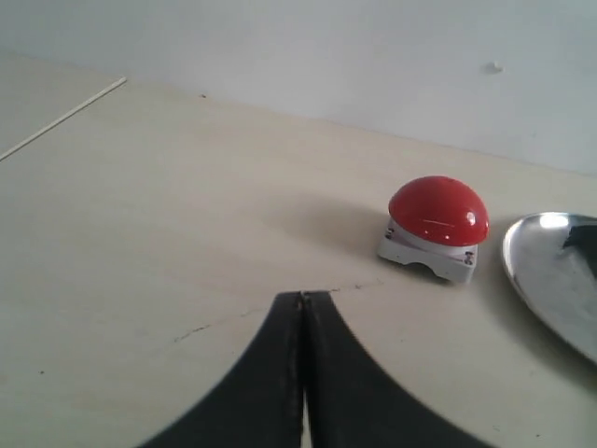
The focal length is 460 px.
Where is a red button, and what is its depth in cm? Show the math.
Position in the image: (438, 210)
Edge pixels: (422, 264), (452, 178)
Size in pixels = √((452 − 422)² + (264 − 178)²) = 91 px
Physical size ≈ 8.7 cm
Distance = focal length × physical size / size in pixels = 460 × 8.7 / 91 = 44.0 cm
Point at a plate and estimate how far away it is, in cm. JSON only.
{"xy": [550, 271], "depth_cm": 45.4}
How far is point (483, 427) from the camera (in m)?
0.304
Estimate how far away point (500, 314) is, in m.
0.396
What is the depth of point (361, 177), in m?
0.564
